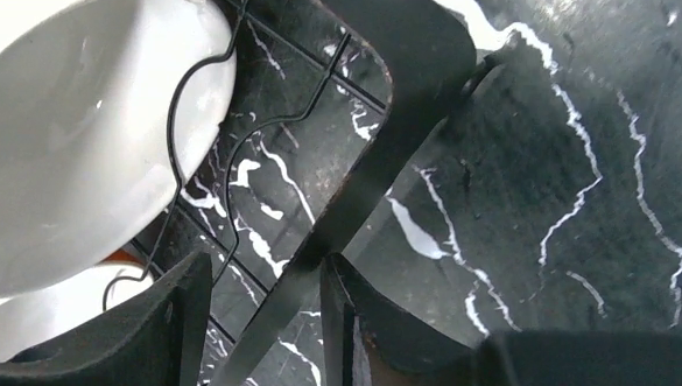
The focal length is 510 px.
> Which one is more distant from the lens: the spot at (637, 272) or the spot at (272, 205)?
spot at (272, 205)
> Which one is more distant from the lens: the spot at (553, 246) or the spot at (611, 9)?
spot at (553, 246)
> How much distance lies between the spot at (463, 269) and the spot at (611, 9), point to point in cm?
9.0
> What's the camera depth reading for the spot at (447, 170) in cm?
17.2
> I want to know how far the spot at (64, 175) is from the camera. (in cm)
18.6
